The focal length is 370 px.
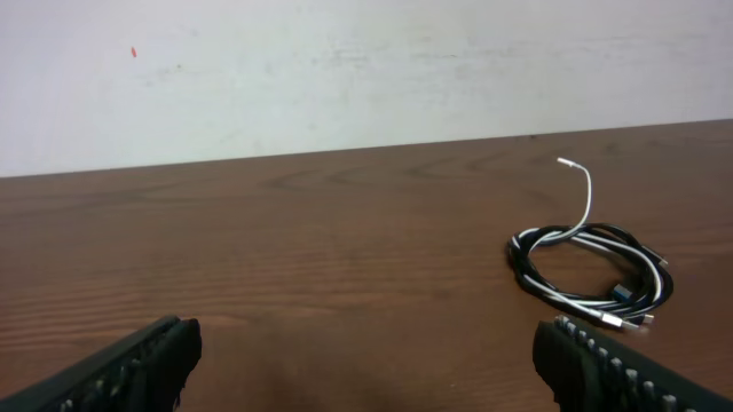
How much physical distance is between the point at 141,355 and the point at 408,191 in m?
0.428

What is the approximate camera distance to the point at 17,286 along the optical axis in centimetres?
35.1

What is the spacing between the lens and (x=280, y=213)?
450mm

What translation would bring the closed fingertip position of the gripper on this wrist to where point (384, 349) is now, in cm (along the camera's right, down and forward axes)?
(1.3, 7.6, 19.0)

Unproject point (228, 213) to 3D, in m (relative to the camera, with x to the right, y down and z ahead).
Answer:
(-0.171, 0.008, 0.453)

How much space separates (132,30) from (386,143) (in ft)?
1.243

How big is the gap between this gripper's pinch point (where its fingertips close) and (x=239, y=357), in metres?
0.224

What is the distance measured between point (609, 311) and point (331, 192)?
1.077ft

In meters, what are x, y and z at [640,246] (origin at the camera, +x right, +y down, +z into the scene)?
(0.249, 0.037, 0.338)

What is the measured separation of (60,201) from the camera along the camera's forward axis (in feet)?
1.593

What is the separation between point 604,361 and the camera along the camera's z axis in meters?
0.074

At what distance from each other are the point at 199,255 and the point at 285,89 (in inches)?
10.73

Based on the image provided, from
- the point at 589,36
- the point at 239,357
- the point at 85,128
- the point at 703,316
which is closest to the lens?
the point at 239,357

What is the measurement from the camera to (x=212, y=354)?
0.931 feet

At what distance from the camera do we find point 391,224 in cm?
42.7

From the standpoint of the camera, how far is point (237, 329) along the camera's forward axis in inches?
11.96

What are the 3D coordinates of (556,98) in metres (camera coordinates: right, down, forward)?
(0.315, -0.182, 0.624)

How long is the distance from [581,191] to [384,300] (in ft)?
1.050

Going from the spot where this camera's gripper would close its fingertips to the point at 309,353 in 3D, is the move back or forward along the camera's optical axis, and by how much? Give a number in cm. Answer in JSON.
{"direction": "forward", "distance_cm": 18.8}

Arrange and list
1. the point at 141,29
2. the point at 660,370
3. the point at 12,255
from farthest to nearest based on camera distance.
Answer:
the point at 141,29 → the point at 12,255 → the point at 660,370

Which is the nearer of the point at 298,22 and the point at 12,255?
the point at 12,255

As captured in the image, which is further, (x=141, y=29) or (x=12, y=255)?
(x=141, y=29)

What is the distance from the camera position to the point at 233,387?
0.260m

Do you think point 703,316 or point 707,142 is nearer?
point 703,316

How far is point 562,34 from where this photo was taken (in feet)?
1.883

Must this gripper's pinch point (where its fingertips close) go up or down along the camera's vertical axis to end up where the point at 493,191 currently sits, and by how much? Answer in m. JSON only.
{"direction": "up", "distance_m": 0.053}

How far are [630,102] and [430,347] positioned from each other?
0.632m
